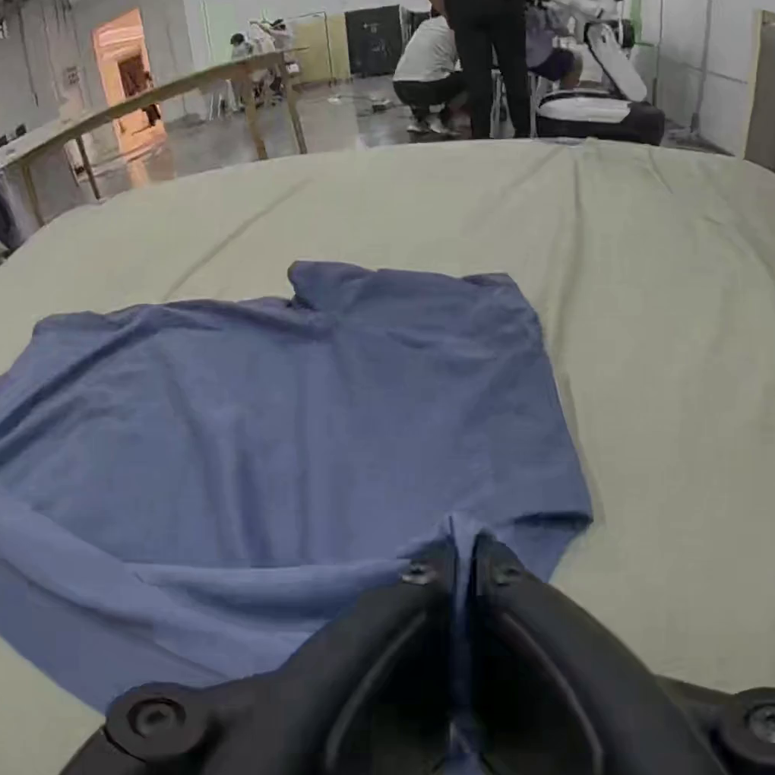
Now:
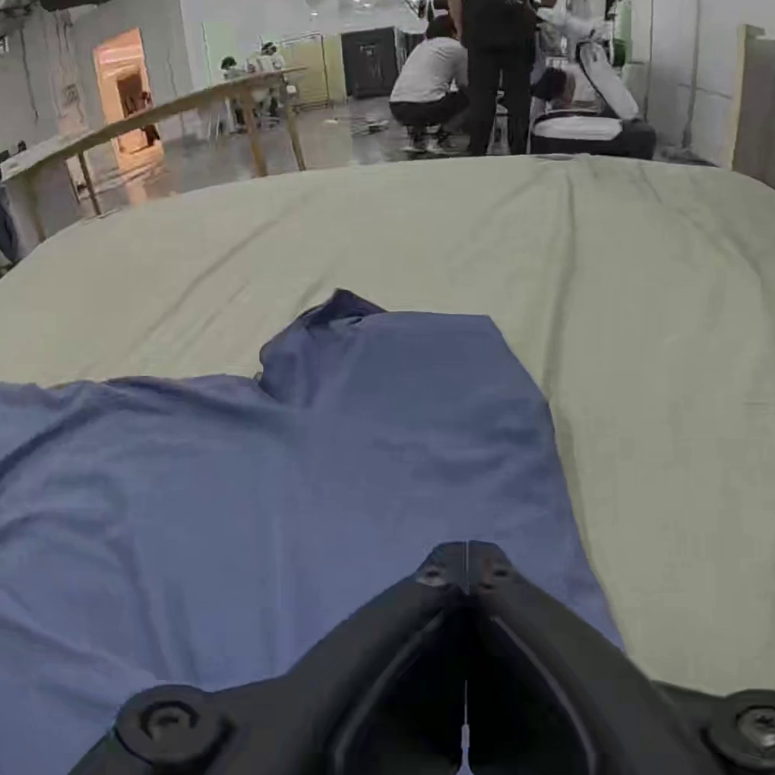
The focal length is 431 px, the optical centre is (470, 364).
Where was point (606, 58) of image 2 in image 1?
[615, 39]
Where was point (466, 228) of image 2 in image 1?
[468, 217]
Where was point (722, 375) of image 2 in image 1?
[735, 387]
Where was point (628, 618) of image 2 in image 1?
hidden
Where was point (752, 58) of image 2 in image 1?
[768, 45]
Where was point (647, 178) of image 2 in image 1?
[658, 167]
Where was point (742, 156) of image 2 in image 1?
[755, 144]
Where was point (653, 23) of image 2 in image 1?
[664, 5]
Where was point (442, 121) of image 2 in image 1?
[446, 100]
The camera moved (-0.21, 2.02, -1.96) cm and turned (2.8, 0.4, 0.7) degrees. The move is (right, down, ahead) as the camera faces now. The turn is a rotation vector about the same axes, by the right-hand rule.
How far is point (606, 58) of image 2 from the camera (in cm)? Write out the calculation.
In image 1: (615, 39)
Lens distortion: too large to triangulate
Depth ≈ 187.0 cm
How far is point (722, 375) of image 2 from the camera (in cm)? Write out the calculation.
In image 1: (735, 387)
Lens distortion: too large to triangulate
Depth ≈ 31.1 cm
